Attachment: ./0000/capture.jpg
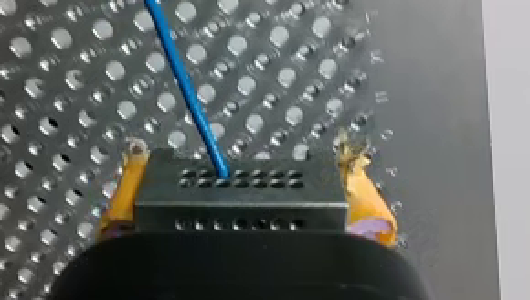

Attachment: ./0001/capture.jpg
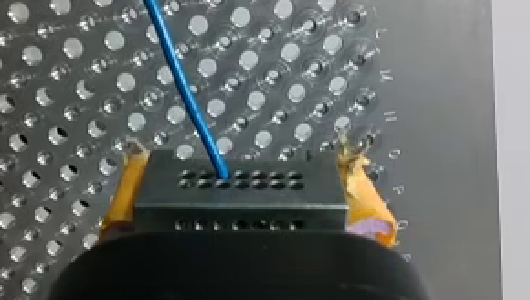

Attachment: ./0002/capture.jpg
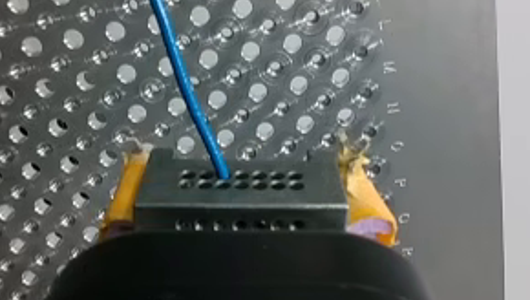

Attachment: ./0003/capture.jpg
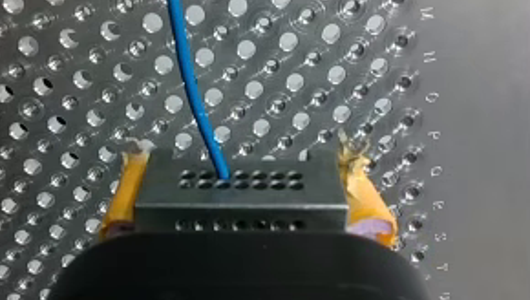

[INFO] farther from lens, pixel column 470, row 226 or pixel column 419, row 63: pixel column 470, row 226
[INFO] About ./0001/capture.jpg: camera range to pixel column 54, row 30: 25.5cm
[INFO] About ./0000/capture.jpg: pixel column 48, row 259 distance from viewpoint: 29.9cm
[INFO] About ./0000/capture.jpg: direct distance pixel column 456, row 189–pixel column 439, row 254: 4.4cm
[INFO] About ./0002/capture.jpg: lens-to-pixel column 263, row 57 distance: 26.2cm
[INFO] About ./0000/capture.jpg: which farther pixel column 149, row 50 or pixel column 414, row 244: pixel column 414, row 244
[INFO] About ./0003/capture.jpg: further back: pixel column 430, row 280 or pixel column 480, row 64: pixel column 430, row 280
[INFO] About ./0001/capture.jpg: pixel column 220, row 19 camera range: 25.6cm
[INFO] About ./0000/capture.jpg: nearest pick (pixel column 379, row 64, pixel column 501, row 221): pixel column 379, row 64
